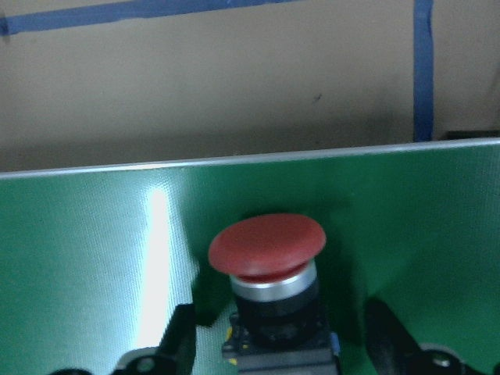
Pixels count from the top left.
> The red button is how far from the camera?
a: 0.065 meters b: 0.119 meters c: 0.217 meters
b
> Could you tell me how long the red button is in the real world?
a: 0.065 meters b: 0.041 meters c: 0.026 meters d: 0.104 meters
b
